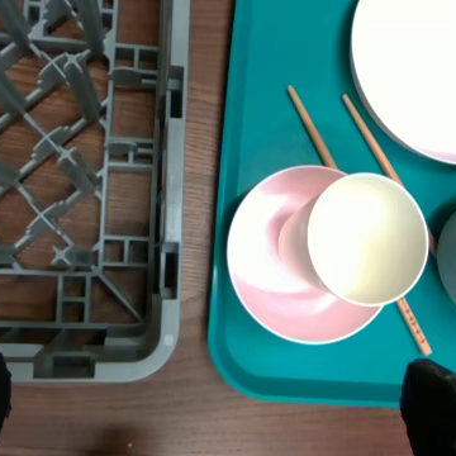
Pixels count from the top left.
Suppose the image is cut down the middle and the two halves trade places. Would the cup then sit in the left-hand half?
A) no
B) yes
B)

For a grab at the centre of this view, which way should the robot correct to get the cup, left or right?
A) right
B) left
A)

